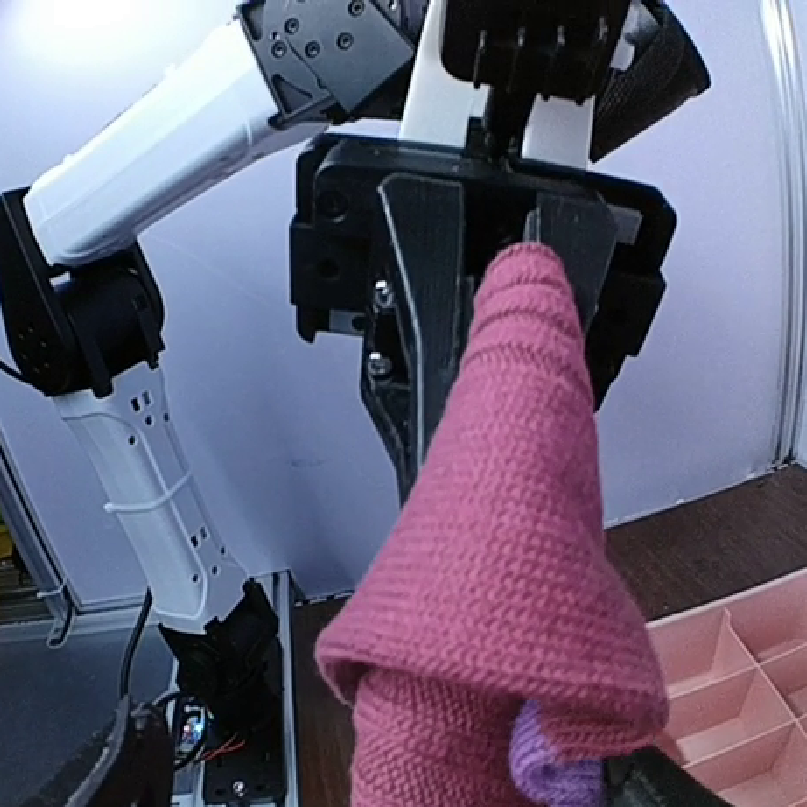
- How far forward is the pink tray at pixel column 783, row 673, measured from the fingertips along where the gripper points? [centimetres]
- Close to 17.9 centimetres.
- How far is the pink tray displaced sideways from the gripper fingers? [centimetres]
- Roughly 33.6 centimetres to the right for the pink tray.
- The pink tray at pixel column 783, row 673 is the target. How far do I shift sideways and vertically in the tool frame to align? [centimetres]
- The sideways and vertical offset from the gripper's axis to the pink tray at pixel column 783, row 673 is 33.6 centimetres to the right and 23.9 centimetres down.
